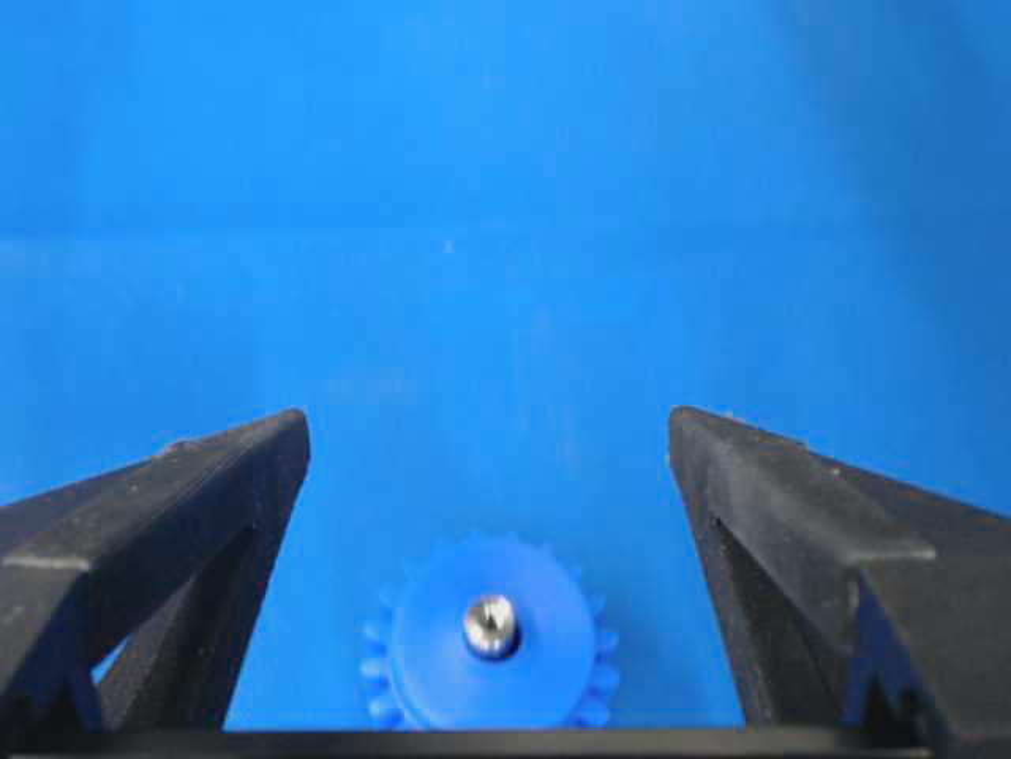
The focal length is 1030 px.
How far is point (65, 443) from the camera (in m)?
0.308
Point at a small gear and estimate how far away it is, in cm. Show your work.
Position in the image: (493, 641)
Endpoints: (365, 634), (613, 631)
Size in pixels = sqrt((613 - 365)**2 + (634 - 631)**2) = 248 px
Real size ~ 6.2 cm
Depth = focal length * real size / size in pixels = 1030 * 6.2 / 248 = 25.8 cm
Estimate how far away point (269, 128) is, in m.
0.379
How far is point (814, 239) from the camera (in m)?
0.365
